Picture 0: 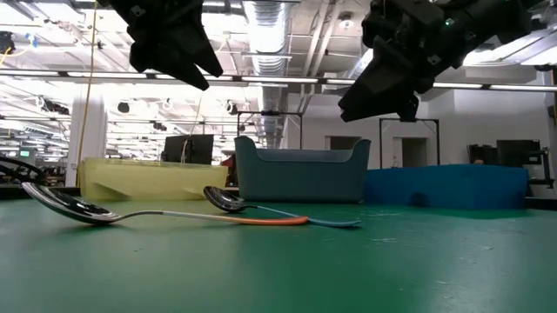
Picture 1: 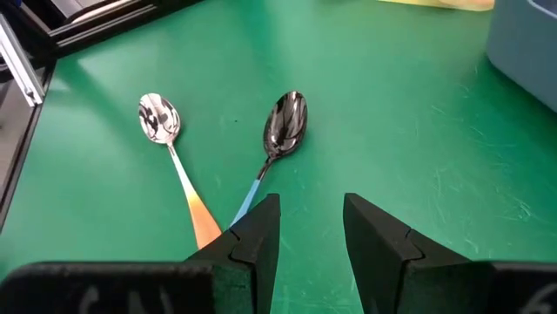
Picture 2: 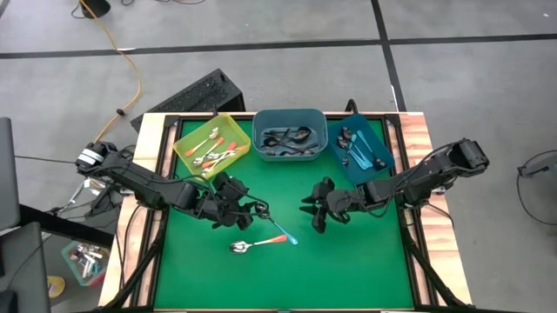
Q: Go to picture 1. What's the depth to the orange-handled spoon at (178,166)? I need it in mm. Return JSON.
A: {"result_mm": 285}
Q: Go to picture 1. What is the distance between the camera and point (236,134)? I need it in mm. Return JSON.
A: {"result_mm": 298}
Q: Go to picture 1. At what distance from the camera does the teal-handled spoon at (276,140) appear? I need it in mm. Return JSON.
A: {"result_mm": 257}
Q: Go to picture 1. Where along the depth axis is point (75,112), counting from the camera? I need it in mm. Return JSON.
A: {"result_mm": 389}
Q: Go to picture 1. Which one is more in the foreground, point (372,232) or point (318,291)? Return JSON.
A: {"result": "point (372,232)"}
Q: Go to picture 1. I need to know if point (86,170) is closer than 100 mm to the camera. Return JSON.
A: {"result": false}
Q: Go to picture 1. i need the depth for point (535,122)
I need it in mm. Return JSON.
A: {"result_mm": 233}
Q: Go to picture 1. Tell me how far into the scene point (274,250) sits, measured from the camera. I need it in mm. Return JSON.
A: {"result_mm": 92}
